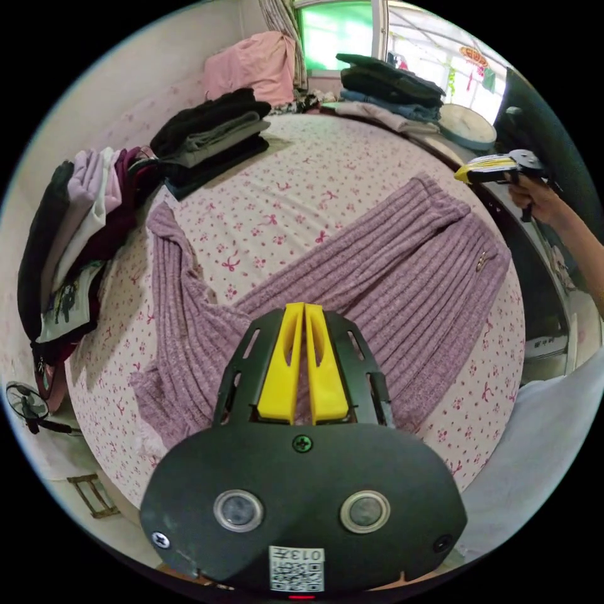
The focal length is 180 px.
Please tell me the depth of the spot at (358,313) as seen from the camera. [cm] I'd say 16.4 cm.
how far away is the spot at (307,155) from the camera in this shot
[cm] Close to 28.8 cm.
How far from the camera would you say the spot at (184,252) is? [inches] Somewhere near 8.3 in.
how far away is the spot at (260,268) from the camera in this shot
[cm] The depth is 20.3 cm.
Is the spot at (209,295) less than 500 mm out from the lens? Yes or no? Yes.
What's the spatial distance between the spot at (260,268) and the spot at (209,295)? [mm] Close to 70 mm.
